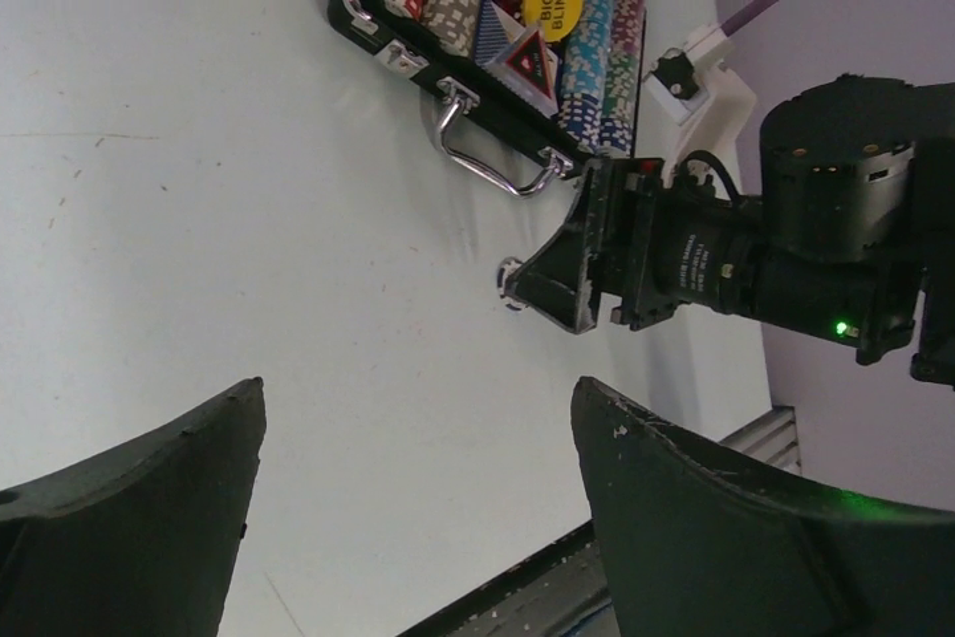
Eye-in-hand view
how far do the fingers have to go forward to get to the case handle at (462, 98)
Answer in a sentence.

Ignoring sideways offset, the case handle at (462, 98) is ahead of the fingertips along the tool axis by 27.9 centimeters.

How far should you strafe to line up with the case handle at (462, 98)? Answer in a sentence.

Lining my fingers up with the case handle at (462, 98) takes a sideways move of 2.9 centimeters right.

